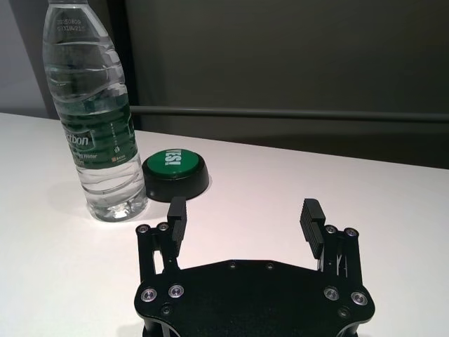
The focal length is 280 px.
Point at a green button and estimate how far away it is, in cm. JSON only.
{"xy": [173, 163], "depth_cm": 34.3}
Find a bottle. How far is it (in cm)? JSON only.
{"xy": [81, 62], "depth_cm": 22.0}
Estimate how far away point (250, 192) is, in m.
0.352
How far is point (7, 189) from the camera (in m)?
0.360
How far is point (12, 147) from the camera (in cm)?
46.8
